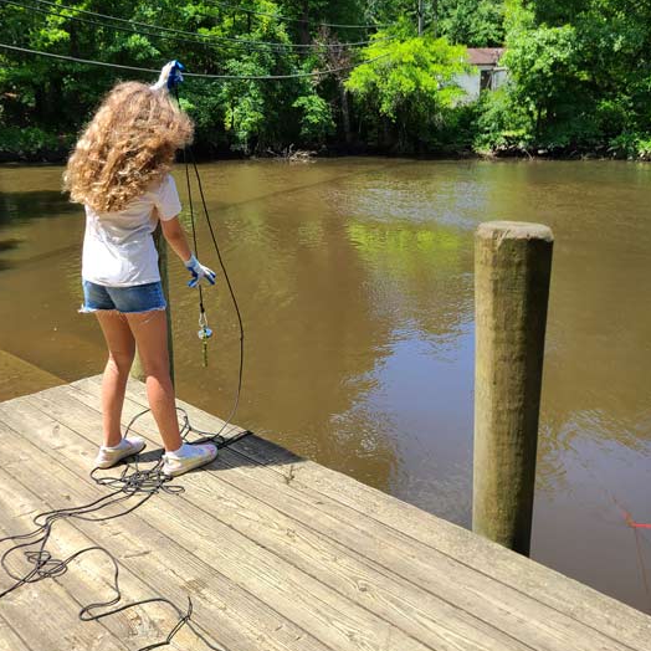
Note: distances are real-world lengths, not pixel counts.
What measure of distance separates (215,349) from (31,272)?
163 inches

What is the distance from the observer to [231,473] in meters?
3.01

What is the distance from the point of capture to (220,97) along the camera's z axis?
25.3 metres

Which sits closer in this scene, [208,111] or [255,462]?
[255,462]

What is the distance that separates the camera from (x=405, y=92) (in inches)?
982

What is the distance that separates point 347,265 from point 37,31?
19.4 m

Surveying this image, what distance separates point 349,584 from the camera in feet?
7.48

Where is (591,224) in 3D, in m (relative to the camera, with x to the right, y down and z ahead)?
(5.05, -1.92, 12.63)

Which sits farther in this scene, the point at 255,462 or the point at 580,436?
the point at 580,436

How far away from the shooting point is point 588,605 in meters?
2.15

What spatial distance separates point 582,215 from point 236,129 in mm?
15406

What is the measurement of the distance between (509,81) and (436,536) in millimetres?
27220

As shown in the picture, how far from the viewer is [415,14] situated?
41284 mm

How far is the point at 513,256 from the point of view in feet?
7.32

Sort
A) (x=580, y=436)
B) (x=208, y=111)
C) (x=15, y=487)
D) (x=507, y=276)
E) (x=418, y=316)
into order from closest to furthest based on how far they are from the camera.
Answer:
(x=507, y=276)
(x=15, y=487)
(x=580, y=436)
(x=418, y=316)
(x=208, y=111)

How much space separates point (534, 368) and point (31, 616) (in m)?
1.89

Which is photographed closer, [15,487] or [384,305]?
[15,487]

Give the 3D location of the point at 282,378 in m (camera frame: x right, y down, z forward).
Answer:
(-0.38, 0.47, 5.97)

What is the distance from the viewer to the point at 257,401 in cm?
555

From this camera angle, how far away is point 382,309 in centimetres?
795

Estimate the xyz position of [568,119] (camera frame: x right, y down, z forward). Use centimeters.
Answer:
(939, -795, 2580)

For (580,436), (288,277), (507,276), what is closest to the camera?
(507,276)

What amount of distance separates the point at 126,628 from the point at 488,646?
1.12 m
